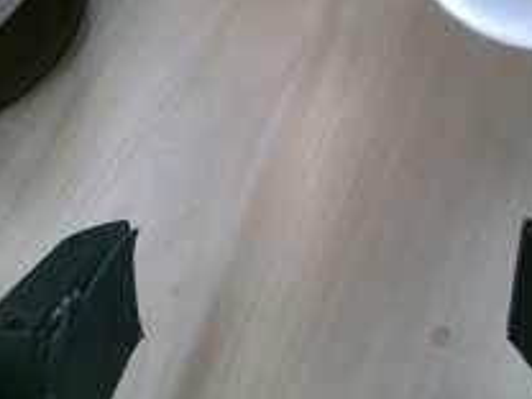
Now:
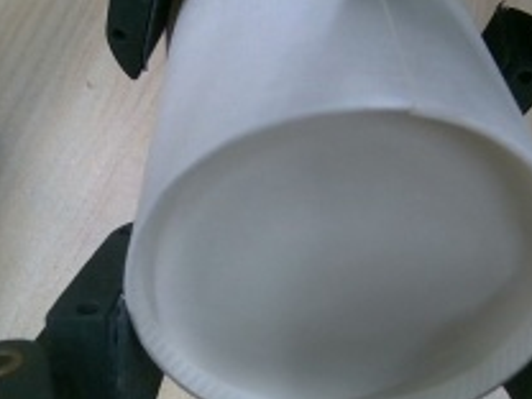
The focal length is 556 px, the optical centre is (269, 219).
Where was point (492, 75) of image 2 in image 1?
out of view
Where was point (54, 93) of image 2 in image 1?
out of view
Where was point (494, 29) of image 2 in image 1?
moved
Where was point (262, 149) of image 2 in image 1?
out of view
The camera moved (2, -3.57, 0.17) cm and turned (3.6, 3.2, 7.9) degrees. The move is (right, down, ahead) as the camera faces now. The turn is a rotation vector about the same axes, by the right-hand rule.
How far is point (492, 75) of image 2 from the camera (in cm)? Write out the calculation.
Match in image 1: out of view, so can't triangulate
Depth by eye ≈ 7.1 cm
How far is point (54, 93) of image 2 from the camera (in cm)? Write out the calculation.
Match in image 1: out of view, so can't triangulate
Depth by eye ≈ 20.0 cm
